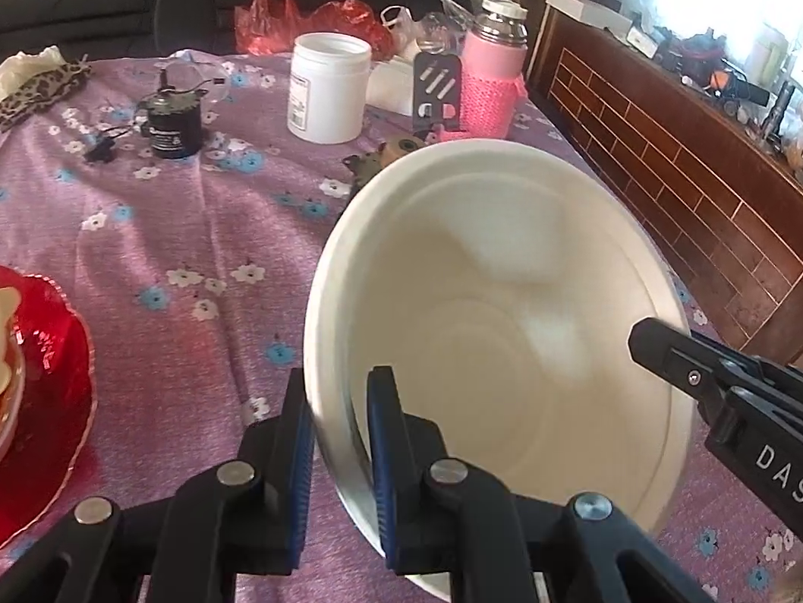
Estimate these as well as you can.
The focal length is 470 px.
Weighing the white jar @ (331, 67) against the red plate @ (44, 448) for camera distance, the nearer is the red plate.
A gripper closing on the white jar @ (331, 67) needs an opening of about 3.2 inches.
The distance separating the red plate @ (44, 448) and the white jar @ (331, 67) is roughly 16.2 inches.
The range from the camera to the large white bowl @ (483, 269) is 6.9 inches.
